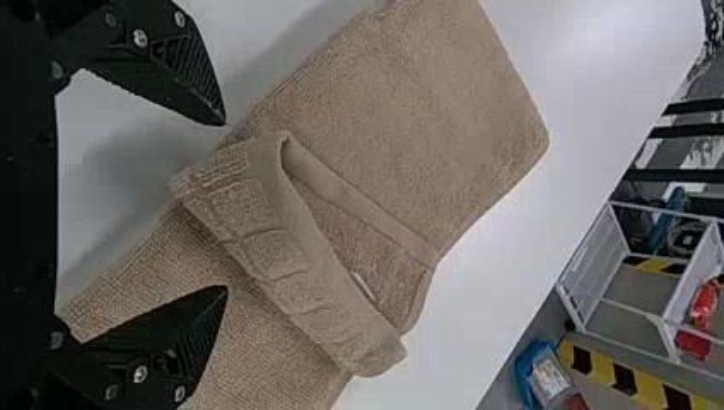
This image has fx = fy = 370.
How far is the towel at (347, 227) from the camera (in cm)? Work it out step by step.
Actual span ≈ 16.3 cm
Edge pixels: (232, 131), (426, 293)
Span in the image = sqrt((426 - 232)^2 + (293 - 131)^2) = 253 px
Distance from the camera = focal length * actual span / span in the image = 370 * 16.3 / 253 = 23.8 cm
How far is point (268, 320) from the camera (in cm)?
21.8
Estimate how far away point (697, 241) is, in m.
1.94
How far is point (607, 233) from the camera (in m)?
1.87
